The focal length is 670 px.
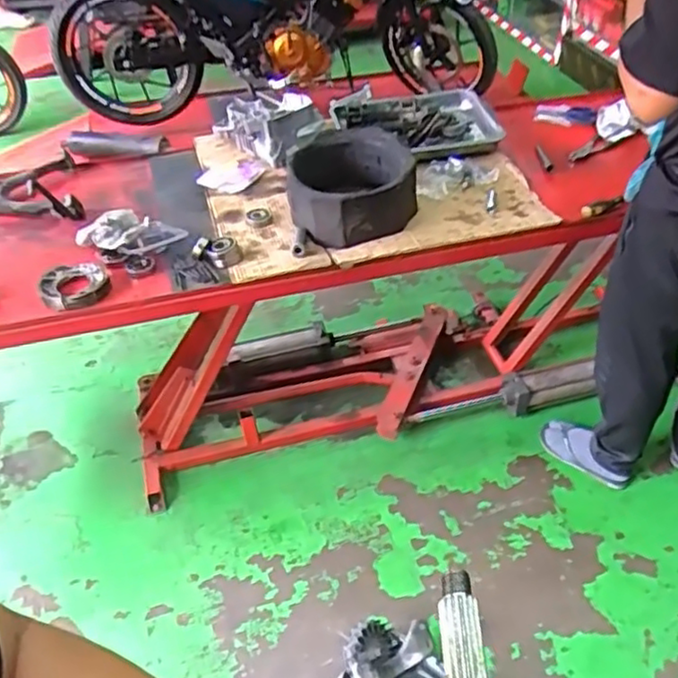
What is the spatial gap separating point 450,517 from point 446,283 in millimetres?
1019

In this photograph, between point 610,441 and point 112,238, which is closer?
point 112,238

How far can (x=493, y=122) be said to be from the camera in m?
1.712

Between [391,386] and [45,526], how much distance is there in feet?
3.195

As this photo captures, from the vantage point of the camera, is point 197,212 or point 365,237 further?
point 197,212

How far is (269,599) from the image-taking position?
1.515 meters

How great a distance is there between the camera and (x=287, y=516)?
1685 mm

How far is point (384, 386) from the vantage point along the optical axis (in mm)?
1925

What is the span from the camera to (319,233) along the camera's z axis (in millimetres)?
1338

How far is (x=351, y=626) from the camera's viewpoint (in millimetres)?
1399

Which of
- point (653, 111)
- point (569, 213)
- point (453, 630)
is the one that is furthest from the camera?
point (569, 213)

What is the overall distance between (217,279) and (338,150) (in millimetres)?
410

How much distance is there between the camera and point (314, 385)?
6.392 ft

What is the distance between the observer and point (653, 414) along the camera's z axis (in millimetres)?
1487

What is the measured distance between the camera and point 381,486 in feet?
5.642

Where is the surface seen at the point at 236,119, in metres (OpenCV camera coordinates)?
(-0.244, -0.524, 1.648)

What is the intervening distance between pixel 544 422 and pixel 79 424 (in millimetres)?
1385

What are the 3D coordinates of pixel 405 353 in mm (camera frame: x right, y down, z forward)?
(206, 45, 2050)

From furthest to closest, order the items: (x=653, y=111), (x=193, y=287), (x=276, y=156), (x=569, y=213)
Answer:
(x=276, y=156) > (x=569, y=213) > (x=193, y=287) > (x=653, y=111)

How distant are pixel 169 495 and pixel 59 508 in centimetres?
28.0

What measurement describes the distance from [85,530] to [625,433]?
1.348 metres

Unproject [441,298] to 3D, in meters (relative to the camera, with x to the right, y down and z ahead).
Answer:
(0.360, -0.140, 2.330)

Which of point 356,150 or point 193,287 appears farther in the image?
point 356,150
